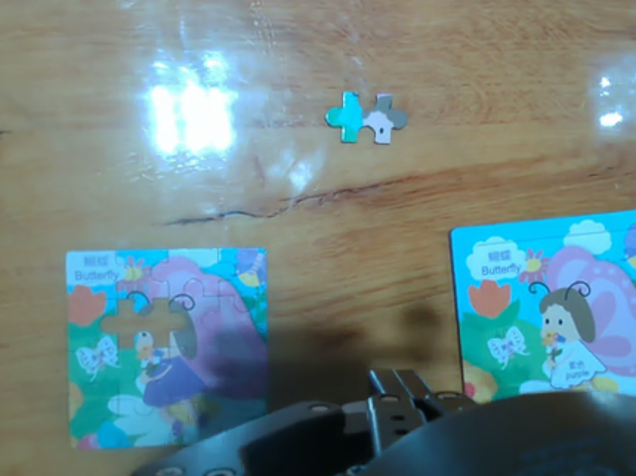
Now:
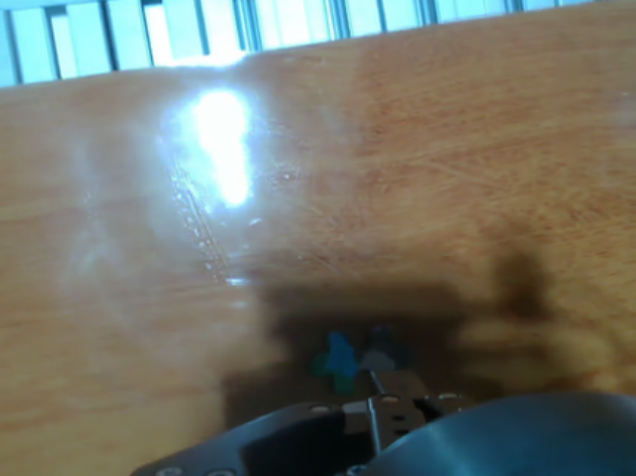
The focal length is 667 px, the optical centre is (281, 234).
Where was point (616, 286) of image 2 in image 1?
[571, 92]
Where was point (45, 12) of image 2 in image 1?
out of view
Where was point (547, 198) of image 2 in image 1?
[529, 14]
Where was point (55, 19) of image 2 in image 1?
out of view
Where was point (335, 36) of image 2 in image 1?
out of view
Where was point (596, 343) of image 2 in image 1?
[550, 135]
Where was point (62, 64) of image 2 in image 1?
out of view
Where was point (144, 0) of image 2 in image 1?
out of view
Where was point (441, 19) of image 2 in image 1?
out of view
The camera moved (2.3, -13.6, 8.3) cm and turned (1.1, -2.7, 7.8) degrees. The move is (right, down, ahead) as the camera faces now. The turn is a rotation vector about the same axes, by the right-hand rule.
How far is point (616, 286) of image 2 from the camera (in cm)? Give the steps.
In image 1: (571, 92)
Lens distortion: small
With the camera's turn undone = (571, 92) rotated by (-1.1, 2.7, -7.8) degrees = (586, 62)
Parallax in y = 62 − 286 = -224 px
Pixels from centre = 62 − 234 = -172 px
Depth = (focal length × move down − pixels from centre × move ahead) / parallax = (667 × (-13.6) − (-172) × 8.3) / (-224) = (-9071.2 − (-1427.6)) / (-224) = -7643.6 / (-224) = 34.1 cm
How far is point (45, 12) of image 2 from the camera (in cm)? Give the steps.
In image 1: out of view, so can't triangulate
Depth by eye ≈ 33.0 cm
